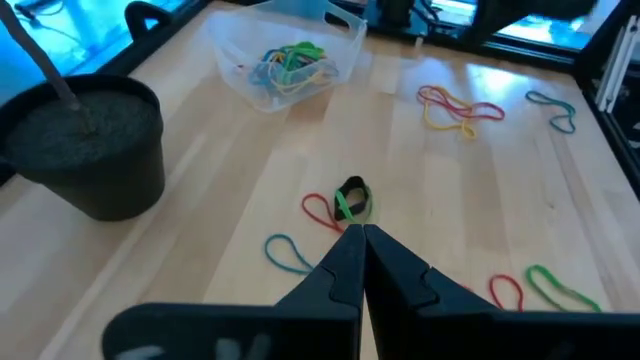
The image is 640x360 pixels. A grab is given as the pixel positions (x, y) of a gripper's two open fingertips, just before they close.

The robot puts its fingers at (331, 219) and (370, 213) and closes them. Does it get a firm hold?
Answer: No

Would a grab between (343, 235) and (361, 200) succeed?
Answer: No

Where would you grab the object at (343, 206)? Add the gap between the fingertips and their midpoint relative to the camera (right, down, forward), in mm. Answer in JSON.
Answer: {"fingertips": [[318, 214], [356, 205]], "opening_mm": 43, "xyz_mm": [16, 28, 342]}

